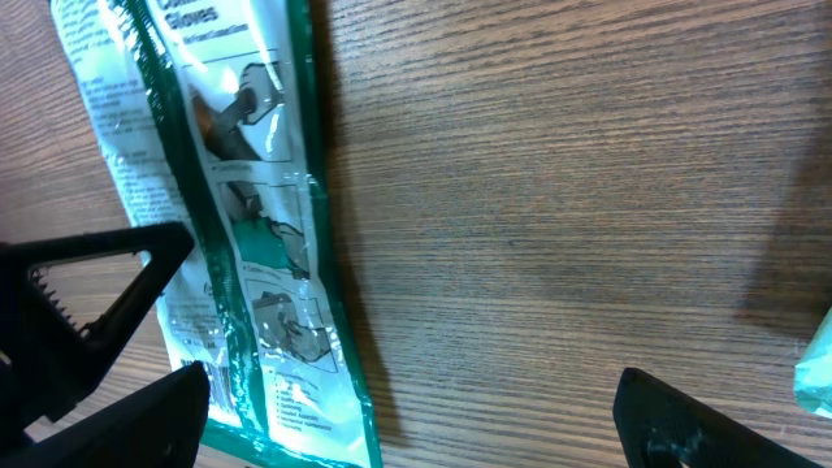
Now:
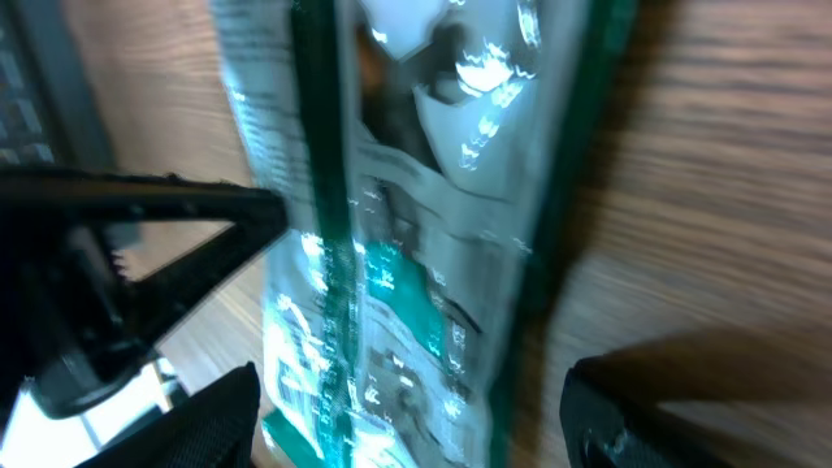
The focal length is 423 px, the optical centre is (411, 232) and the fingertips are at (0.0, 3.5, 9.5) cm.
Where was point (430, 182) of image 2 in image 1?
[256, 167]
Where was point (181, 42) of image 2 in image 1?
[45, 145]
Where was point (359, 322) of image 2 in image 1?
[241, 287]
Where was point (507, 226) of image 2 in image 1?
[295, 170]
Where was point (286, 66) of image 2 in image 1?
[153, 130]
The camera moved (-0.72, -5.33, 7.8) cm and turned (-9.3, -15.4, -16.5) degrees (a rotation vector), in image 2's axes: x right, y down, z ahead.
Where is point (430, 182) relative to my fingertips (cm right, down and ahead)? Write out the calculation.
Same point in image 1: (256, 167)
Lens distortion: small
Without the rotation = (256, 167) rotated by (9.3, 15.4, 16.5) degrees = (405, 75)
Disparity in y = 75 - 182 = -107 px
Pixels from centre = 75 - 232 = -157 px
Depth = (focal length * move down - pixels from centre * move ahead) / disparity = (423 * (-5.33) - (-157) * 7.8) / (-107) = (-2254.59 - (-1224.6)) / (-107) = -1029.99 / (-107) = 9.6 cm
Right of the camera = (x - centre x) * depth / focal length = (430 - 411) * 9.6 / 423 = 0.4 cm
Down from the camera = (y - centre y) * depth / focal length = (182 - 232) * 9.6 / 423 = -1.1 cm
Offset = (right, down, depth) - fingertips = (0.4, -1.1, 9.6) - (0.0, 3.5, 9.5) = (0.4, -4.6, 0.1) cm
Would the fingertips close on that exact spot? no
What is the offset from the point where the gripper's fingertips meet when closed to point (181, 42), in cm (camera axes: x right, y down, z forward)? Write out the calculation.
Same point in image 1: (45, 145)
Lens distortion: small
Without the rotation = (45, 145) rotated by (9.3, 15.4, 16.5) degrees = (236, 15)
Disparity in x = 236 - 181 = 55 px
Pixels from centre = 236 - 411 = -175 px
Depth = (focal length * move right - pixels from centre * move ahead) / disparity = (423 * (-0.72) - (-175) * 7.8) / 55 = (-304.56 - (-1365)) / 55 = 1060.44 / 55 = 19.3 cm
Right of the camera: about -10.6 cm
Down from the camera: about -8.8 cm
Offset = (right, down, depth) - fingertips = (-10.6, -8.8, 19.3) - (0.0, 3.5, 9.5) = (-10.6, -12.3, 9.8) cm
Would the fingertips close on that exact spot? no
